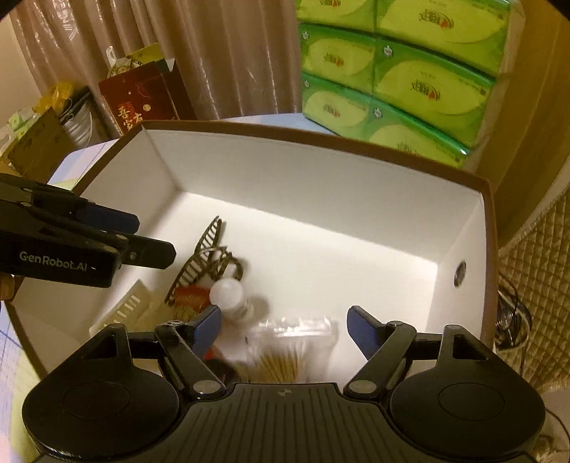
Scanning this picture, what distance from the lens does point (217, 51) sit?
954mm

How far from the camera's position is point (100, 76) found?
3.079 feet

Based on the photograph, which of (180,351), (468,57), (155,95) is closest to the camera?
(180,351)

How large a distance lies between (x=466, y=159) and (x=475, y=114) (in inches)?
1.98

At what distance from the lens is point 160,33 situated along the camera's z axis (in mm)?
797

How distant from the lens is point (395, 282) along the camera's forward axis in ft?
0.765

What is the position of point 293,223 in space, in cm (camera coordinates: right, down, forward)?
(1.1, -2.3, 28.1)

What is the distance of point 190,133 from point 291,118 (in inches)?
8.55

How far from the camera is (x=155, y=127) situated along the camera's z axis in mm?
245

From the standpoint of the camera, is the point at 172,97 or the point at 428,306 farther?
the point at 172,97

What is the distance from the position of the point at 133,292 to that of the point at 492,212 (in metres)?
0.304

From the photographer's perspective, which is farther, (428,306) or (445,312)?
(428,306)

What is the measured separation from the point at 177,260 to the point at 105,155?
0.141m

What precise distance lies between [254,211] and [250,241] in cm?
4.0

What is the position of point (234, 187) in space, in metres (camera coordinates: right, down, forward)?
(-0.052, -0.063, 0.279)

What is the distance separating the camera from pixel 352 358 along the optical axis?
20.3 cm

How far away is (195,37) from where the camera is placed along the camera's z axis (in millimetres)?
862

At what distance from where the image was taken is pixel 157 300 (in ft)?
0.783

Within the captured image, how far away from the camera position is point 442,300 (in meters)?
0.188

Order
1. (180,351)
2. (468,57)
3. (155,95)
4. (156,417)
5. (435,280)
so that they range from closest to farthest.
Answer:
(156,417)
(180,351)
(468,57)
(435,280)
(155,95)

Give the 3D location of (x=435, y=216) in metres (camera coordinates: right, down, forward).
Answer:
(0.122, -0.024, 0.189)

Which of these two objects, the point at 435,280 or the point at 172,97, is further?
the point at 172,97

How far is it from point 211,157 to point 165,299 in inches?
5.77
